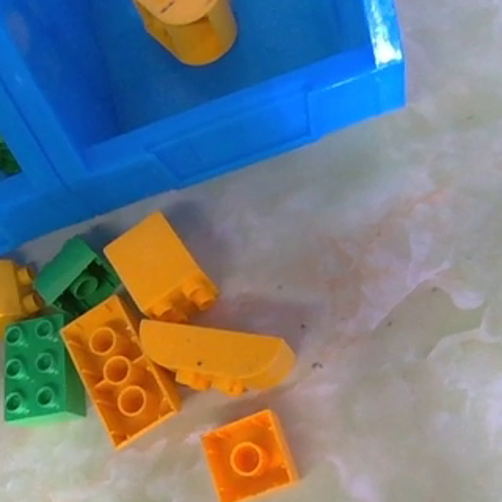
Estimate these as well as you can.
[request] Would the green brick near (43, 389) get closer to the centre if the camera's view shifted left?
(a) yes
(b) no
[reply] (a)
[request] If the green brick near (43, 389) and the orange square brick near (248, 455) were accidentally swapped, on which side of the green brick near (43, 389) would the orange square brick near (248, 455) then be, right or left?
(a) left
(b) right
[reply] (a)
